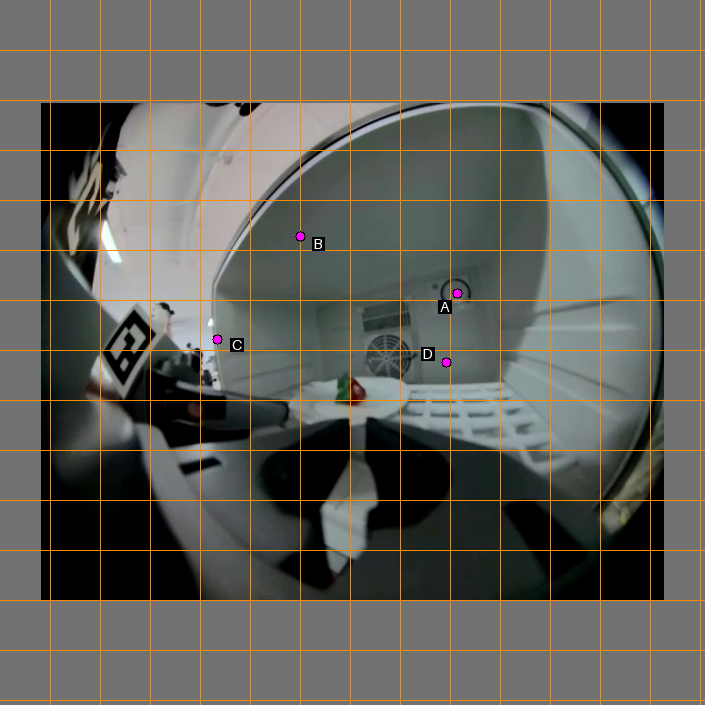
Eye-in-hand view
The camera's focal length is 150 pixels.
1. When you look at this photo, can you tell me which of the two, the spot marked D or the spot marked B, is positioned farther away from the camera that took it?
the spot marked D
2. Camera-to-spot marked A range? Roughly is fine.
19 centimetres
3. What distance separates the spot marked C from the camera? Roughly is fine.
17 centimetres
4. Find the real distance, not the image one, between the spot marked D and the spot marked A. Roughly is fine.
11 centimetres
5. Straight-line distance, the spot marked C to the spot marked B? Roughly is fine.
18 centimetres
